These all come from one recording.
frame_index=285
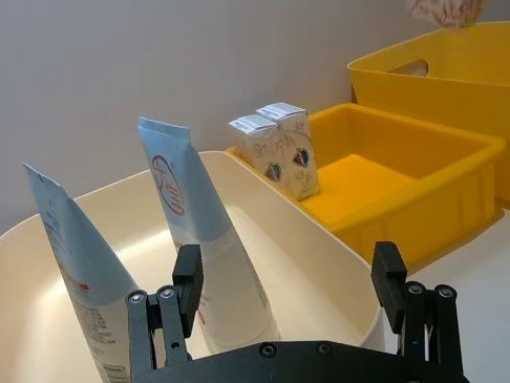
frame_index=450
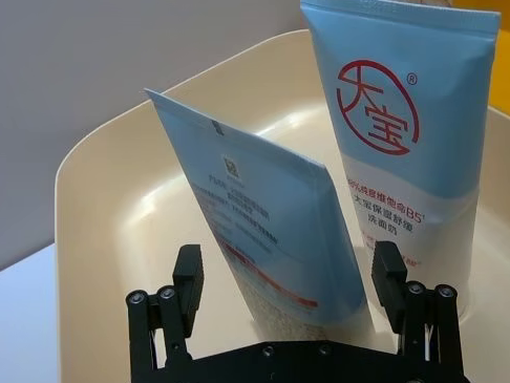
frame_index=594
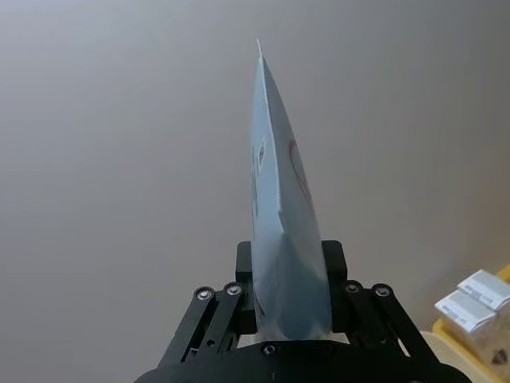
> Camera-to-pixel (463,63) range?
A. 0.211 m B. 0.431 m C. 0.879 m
B
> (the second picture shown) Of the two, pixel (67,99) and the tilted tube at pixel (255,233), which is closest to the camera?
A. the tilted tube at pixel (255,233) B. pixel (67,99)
A
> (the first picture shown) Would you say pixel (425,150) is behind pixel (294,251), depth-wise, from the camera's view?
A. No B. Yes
B
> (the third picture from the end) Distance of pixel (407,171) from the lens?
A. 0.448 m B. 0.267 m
A
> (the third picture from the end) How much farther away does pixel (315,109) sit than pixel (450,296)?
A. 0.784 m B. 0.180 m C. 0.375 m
C
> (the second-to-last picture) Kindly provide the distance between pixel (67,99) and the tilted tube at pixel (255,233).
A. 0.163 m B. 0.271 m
B
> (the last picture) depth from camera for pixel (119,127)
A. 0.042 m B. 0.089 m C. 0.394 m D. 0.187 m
C
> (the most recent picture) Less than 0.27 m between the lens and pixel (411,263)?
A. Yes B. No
B
